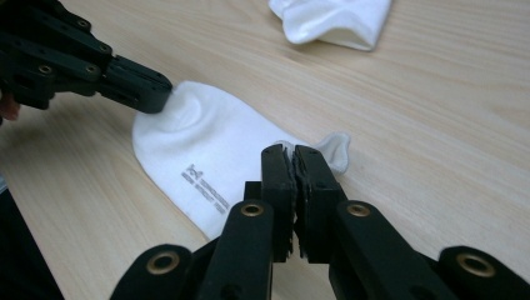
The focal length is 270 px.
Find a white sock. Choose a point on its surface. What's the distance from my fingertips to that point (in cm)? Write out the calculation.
Where the fingertips would meet: at (286, 165), depth ≈ 11.2 cm
White sock: at (201, 141), depth ≈ 18.8 cm
Forward = object depth - fingertip depth = 18.8 - 11.2 = 7.6 cm
Right of the fingertips ≈ -5.2 cm
Down from the fingertips ≈ -1.2 cm
Total distance = √(forward² + right² + down²) = √(7.6² + (-5.2)² + (-1.2)²) = 9.3 cm
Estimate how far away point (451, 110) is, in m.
0.167
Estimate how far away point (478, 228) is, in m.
0.131
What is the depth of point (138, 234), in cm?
16.2
